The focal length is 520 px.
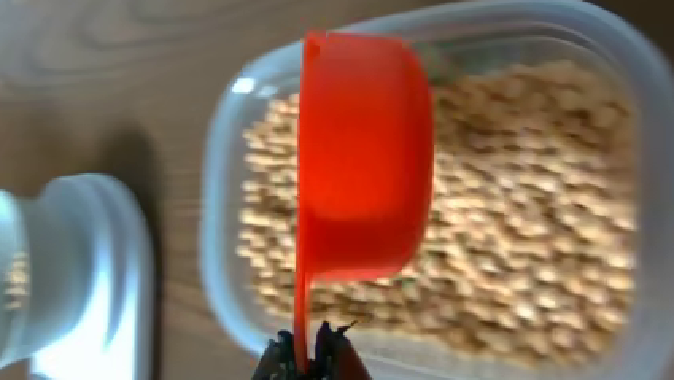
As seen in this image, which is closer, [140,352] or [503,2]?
[503,2]

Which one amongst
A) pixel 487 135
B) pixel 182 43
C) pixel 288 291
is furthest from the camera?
pixel 182 43

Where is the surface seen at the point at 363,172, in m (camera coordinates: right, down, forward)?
(0.005, -0.003, 0.101)

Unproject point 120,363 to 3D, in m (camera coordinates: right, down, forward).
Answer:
(-0.145, 0.115, 0.330)

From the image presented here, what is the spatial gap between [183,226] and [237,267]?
14.3 centimetres

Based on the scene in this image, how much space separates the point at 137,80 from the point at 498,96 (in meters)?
0.301

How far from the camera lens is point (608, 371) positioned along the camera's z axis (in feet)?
0.419

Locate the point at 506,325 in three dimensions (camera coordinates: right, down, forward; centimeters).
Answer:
(5.0, 4.0, 15.7)

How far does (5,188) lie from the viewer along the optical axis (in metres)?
0.531

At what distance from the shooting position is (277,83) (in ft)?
0.662

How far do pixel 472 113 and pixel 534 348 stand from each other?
0.075m

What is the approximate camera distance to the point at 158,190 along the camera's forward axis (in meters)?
0.358

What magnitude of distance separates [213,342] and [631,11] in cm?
26.8

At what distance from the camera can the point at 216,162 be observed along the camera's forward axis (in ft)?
0.695

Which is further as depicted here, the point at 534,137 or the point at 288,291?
the point at 288,291

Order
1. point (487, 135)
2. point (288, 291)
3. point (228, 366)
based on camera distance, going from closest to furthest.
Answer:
1. point (487, 135)
2. point (288, 291)
3. point (228, 366)

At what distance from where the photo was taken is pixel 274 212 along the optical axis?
0.687 ft

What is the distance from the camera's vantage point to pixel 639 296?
128mm

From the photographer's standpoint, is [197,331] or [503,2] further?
[197,331]

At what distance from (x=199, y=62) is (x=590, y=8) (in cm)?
26.4

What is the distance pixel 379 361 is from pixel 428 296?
0.027 m

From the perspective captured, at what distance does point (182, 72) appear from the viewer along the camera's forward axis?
35.1cm

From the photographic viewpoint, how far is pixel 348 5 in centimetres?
26.9
